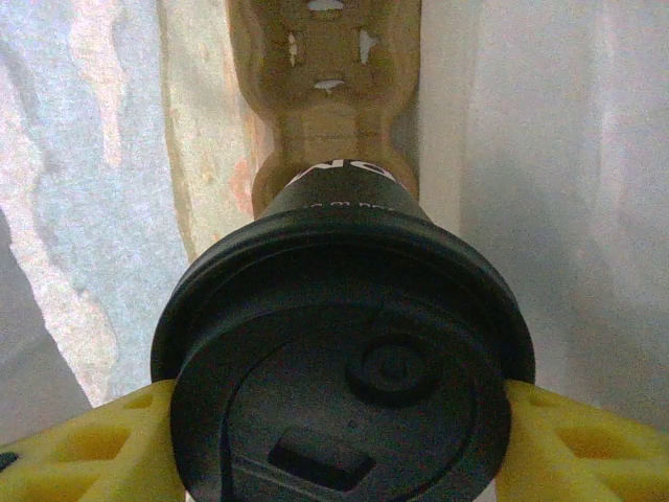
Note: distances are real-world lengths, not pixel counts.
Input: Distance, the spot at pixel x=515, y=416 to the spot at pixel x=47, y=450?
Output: roughly 3.2 in
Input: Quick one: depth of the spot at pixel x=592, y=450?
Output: roughly 2.8 in
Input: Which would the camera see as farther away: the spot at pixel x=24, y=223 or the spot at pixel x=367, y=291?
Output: the spot at pixel x=24, y=223
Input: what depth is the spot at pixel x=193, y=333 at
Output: roughly 3.2 in
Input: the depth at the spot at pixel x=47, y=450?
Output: roughly 2.6 in
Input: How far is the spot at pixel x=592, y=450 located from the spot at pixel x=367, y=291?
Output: roughly 1.9 in
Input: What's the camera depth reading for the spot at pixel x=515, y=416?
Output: roughly 3.0 in
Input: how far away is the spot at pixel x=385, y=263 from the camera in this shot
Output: roughly 3.1 in
